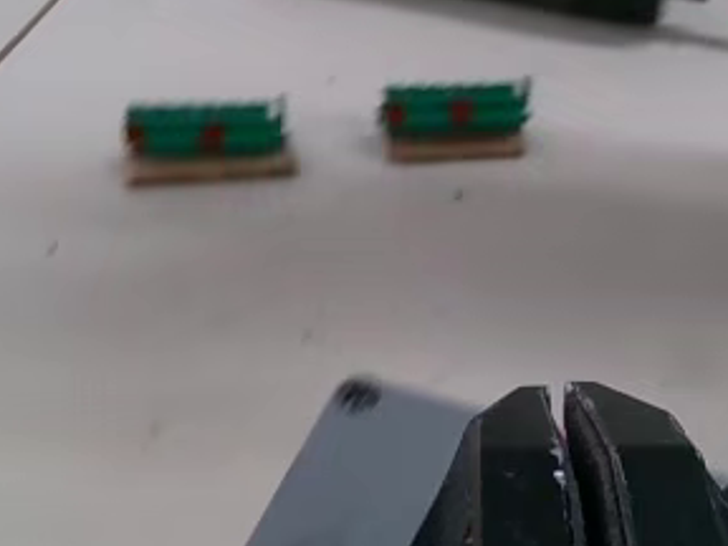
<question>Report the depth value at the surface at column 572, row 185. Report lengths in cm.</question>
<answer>31.5 centimeters</answer>
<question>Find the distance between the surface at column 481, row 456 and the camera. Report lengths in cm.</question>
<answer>7.5 centimeters</answer>
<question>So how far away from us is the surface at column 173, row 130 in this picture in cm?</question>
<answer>31.0 centimeters</answer>
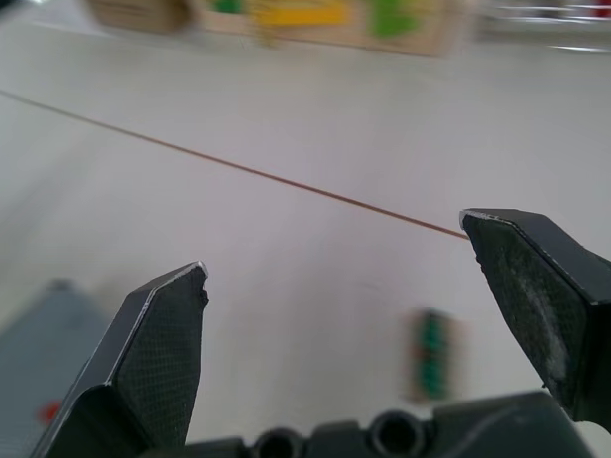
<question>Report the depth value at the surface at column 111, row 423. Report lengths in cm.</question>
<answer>6.2 centimeters</answer>
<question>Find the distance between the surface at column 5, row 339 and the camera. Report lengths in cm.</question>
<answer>20.9 centimeters</answer>
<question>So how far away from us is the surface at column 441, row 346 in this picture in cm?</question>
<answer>21.4 centimeters</answer>
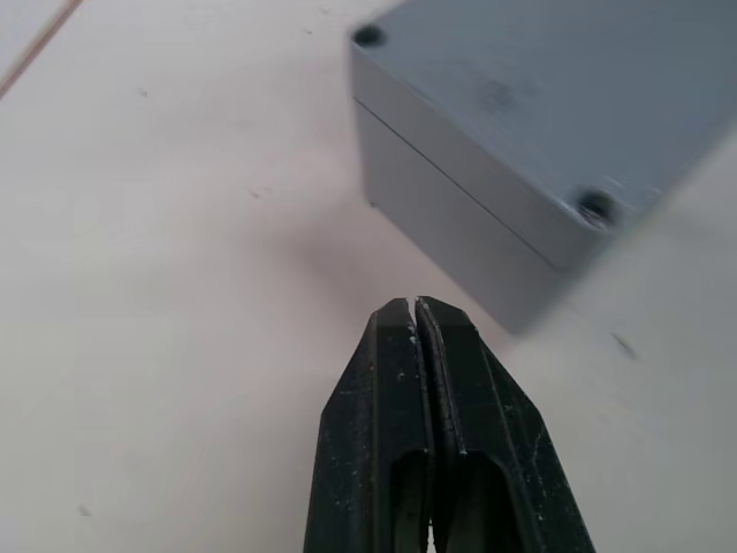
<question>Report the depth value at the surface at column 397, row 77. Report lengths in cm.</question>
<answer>9.8 centimeters</answer>
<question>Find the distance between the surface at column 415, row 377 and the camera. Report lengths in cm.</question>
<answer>6.7 centimeters</answer>
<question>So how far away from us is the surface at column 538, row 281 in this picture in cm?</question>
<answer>10.5 centimeters</answer>
